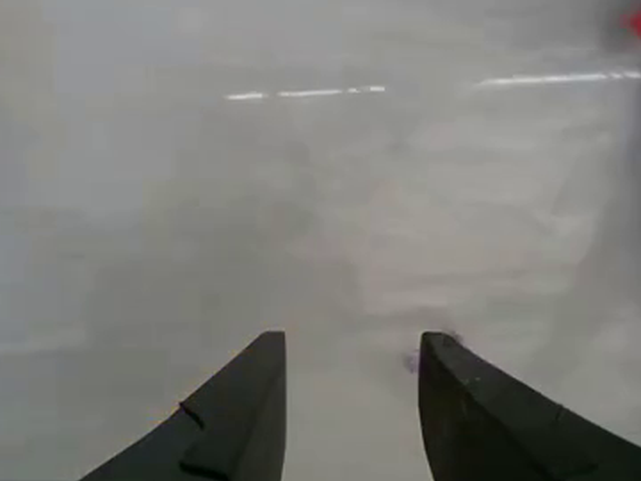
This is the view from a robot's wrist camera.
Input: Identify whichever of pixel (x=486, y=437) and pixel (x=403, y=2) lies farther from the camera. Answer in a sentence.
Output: For pixel (x=486, y=437) versus pixel (x=403, y=2), the deeper object is pixel (x=403, y=2).
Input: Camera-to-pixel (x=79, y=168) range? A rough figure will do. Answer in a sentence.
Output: Measured from the camera, pixel (x=79, y=168) is 20 centimeters away.
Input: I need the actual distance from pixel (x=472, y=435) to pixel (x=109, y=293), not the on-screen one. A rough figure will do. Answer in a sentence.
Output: The segment joining pixel (x=472, y=435) and pixel (x=109, y=293) has a length of 16 centimeters.
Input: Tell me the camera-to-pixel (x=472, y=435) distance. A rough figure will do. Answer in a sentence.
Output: The distance between the lens and pixel (x=472, y=435) is 8 centimeters.
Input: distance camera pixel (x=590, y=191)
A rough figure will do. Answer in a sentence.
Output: The depth of pixel (x=590, y=191) is 24 centimeters.
